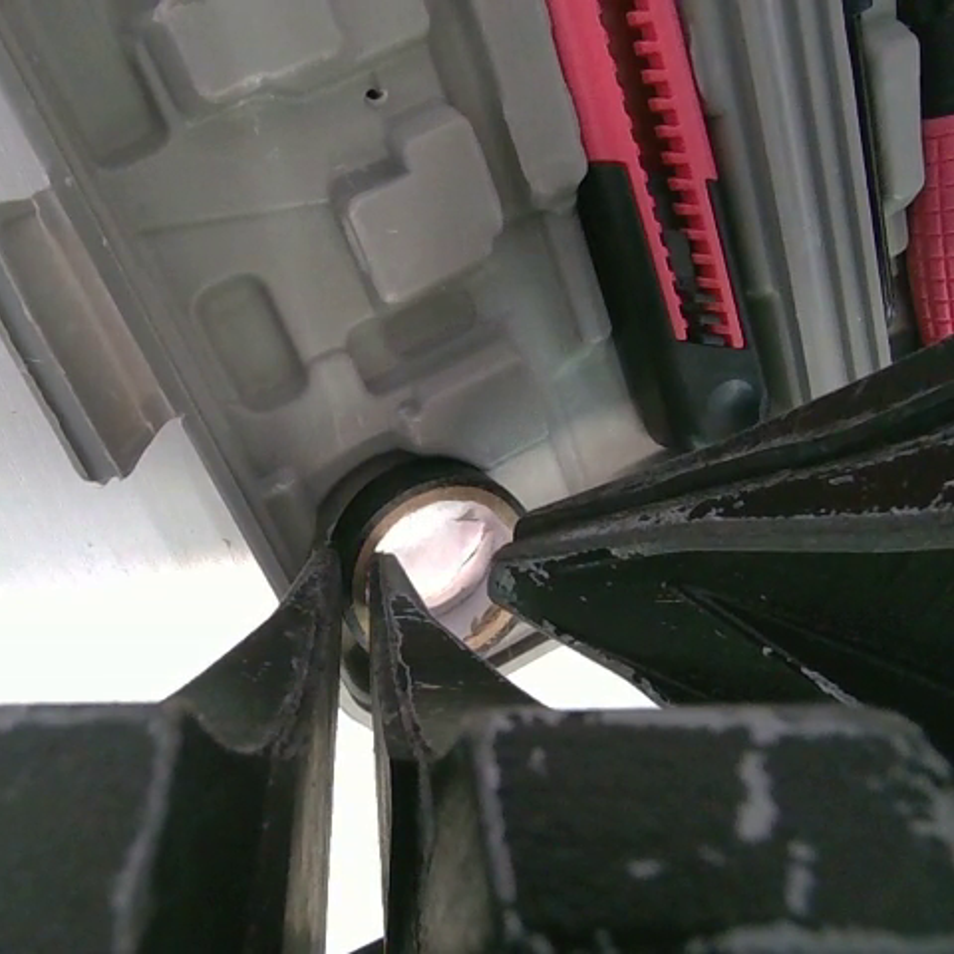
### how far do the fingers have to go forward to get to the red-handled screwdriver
Approx. 6.5 cm.

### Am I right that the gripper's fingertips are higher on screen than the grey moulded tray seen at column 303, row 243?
No.

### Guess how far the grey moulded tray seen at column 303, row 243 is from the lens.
Approx. 14.1 cm.

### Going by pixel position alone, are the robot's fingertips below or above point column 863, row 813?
Above.

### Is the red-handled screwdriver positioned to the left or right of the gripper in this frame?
Right.

